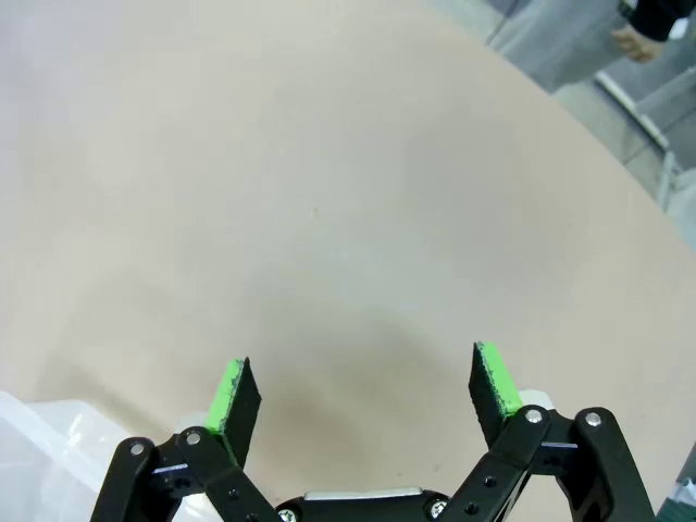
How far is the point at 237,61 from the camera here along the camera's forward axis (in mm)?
252

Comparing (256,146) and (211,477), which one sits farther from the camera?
(256,146)

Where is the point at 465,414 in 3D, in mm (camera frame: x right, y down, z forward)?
(80, 98, 248)

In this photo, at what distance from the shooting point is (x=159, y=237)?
0.235 m

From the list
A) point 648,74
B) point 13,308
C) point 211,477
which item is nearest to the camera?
point 211,477

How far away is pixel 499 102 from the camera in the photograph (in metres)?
0.275

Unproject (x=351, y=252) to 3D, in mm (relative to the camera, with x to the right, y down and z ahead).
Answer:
(2, -11, 249)

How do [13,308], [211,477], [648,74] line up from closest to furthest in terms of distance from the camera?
[211,477], [13,308], [648,74]

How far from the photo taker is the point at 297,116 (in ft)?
0.832

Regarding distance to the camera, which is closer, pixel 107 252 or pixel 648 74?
pixel 107 252

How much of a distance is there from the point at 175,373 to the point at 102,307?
6.7 cm

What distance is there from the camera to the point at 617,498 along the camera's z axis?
6.1 centimetres

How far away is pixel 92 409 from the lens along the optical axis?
21.7 centimetres

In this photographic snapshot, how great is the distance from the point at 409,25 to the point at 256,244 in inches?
8.31

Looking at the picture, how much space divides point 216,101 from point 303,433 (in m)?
0.229

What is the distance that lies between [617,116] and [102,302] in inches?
70.69

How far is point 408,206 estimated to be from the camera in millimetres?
257

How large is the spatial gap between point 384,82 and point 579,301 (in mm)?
220

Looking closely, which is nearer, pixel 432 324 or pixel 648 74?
pixel 432 324

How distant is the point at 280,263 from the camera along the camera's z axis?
243mm

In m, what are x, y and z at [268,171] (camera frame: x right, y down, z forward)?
(-0.052, -0.064, 0.247)

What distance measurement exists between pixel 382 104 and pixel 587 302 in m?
0.216

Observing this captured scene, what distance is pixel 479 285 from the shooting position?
25.8 centimetres
